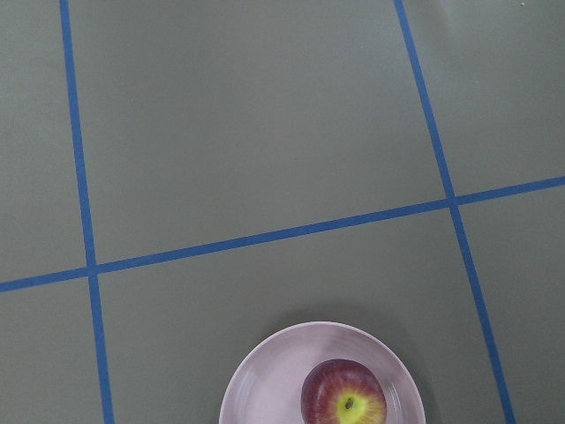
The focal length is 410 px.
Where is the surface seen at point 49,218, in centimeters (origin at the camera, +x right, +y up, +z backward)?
(-25.5, -0.5, -44.9)

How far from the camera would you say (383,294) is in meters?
0.443

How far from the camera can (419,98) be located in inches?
19.03

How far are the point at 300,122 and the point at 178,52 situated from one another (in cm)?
16.8

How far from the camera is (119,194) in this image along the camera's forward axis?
1.493ft

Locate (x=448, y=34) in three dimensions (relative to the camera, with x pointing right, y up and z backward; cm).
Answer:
(20.2, 21.8, -49.9)

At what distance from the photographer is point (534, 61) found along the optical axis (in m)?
0.495

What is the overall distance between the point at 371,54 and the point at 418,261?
25.1 centimetres

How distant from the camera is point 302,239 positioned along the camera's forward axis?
451 millimetres

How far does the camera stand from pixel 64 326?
0.429m

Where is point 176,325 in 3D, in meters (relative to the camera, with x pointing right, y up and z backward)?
(-0.112, -0.118, -0.432)

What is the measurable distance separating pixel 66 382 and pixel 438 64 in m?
0.544

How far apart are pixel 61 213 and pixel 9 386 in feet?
0.605

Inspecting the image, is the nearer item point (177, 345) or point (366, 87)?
point (177, 345)

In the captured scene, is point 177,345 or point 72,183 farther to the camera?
point 72,183

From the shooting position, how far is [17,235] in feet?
1.459

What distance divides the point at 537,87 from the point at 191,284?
0.465 meters

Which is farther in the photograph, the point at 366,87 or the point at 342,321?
the point at 366,87

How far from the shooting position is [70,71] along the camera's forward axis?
1.573 feet

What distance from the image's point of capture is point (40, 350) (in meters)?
0.424

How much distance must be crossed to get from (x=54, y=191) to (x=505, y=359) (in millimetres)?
522
